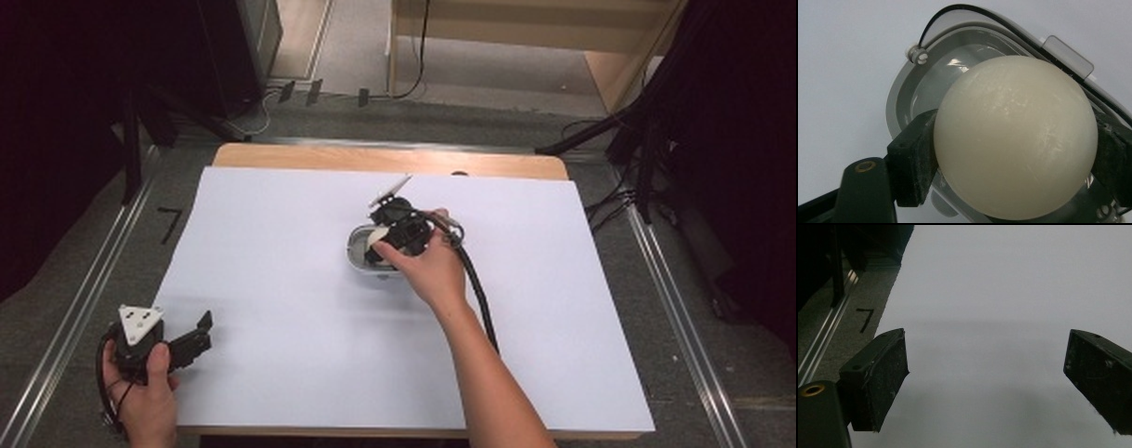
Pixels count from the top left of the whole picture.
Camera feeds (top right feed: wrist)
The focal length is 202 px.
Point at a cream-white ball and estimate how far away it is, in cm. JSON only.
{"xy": [1014, 137], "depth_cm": 7.1}
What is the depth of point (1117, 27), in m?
0.15
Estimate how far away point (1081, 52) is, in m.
0.15
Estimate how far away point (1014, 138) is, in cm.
7.1
